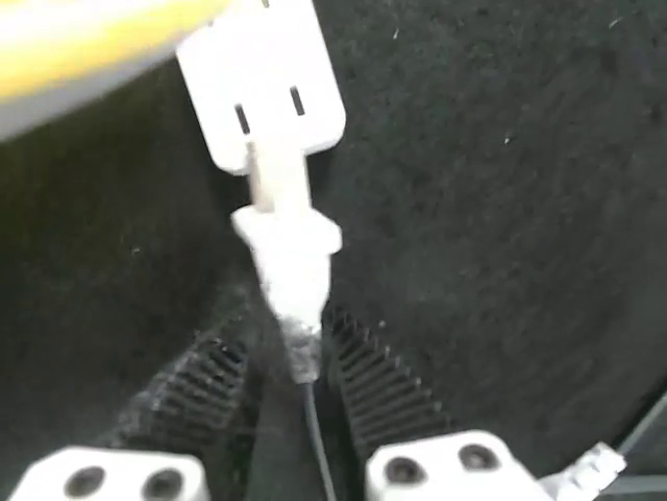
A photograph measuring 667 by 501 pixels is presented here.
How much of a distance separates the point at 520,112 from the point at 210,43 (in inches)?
3.09

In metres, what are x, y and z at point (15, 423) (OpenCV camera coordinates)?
(-0.085, 0.049, 0.129)

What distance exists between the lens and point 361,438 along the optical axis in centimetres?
8.0

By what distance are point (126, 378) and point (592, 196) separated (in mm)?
135

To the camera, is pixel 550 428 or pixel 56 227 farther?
pixel 550 428

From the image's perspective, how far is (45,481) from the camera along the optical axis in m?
0.066

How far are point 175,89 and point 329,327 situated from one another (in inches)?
2.67

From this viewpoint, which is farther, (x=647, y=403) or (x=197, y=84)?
(x=647, y=403)

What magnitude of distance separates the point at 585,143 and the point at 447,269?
4.9 cm

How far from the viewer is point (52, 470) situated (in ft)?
0.224

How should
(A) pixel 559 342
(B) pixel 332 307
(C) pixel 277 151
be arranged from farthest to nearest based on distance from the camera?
1. (A) pixel 559 342
2. (B) pixel 332 307
3. (C) pixel 277 151

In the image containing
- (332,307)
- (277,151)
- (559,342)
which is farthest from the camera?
(559,342)

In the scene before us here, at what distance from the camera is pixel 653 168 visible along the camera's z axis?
0.129 m

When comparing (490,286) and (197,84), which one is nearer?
(197,84)

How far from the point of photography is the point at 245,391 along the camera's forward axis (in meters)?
0.093

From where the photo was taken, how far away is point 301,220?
9.8 centimetres

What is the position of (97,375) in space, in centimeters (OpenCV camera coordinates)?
(-6.2, 3.5, 12.8)

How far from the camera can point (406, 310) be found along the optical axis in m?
0.131

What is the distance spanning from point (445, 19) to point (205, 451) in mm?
109

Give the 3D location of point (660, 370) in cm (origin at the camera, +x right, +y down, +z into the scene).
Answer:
(9.9, 3.7, 14.1)

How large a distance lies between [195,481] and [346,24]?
0.102 metres

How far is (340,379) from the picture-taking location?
0.093 meters

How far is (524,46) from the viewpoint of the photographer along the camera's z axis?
0.393 feet
